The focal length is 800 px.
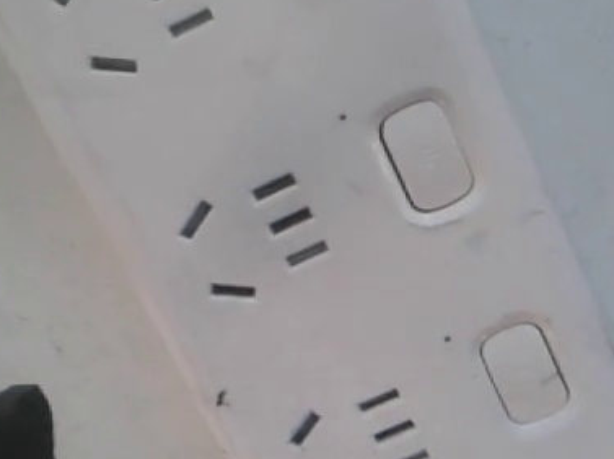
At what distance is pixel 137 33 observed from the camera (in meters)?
0.132

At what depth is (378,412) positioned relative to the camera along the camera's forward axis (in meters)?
0.141

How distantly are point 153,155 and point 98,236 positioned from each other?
0.131ft

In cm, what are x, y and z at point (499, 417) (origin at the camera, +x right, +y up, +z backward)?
(3.4, -3.3, -13.9)

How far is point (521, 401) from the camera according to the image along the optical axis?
13.9 cm

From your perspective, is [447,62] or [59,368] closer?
[447,62]

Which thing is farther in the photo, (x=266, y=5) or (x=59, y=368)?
(x=59, y=368)

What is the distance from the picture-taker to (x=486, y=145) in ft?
0.430

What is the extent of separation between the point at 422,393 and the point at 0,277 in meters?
0.092

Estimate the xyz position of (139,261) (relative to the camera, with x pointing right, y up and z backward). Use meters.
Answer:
(-0.029, -0.005, -0.139)

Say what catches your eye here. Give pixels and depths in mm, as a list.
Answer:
- power strip [274, 118]: 132 mm

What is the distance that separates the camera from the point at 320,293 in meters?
0.137

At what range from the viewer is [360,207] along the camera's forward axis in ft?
0.439

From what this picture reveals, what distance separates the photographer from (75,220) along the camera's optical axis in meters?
0.168

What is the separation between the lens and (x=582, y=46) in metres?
0.151

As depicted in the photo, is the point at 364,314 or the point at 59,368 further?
the point at 59,368

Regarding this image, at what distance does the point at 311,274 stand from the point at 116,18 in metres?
0.052

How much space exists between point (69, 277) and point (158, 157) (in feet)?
0.159
